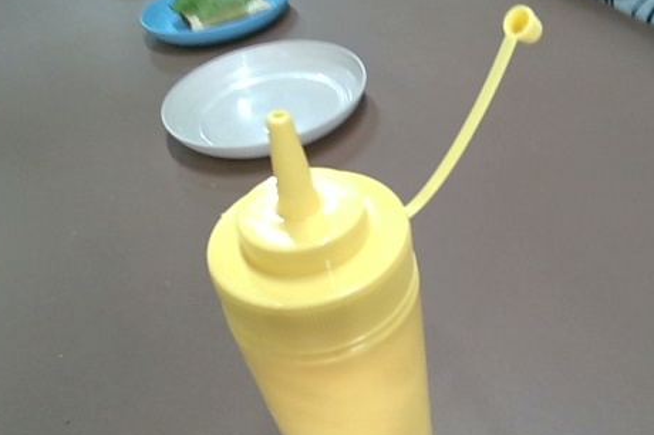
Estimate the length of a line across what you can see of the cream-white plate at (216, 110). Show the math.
True size ~ 19.7 cm
Opposite edges: (165, 127), (364, 70)
Size in the image = sqrt((364 - 165)**2 + (127 - 70)**2) = 207 px
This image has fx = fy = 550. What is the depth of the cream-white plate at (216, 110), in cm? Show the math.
Depth = focal length * true size / size in the image = 550 * 19.7 / 207 = 52.3 cm
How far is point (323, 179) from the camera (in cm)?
16.1
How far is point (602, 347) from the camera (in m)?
0.31
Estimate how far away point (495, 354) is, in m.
0.31
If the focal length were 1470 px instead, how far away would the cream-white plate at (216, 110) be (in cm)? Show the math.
Depth = focal length * true size / size in the image = 1470 * 19.7 / 207 = 139.9 cm
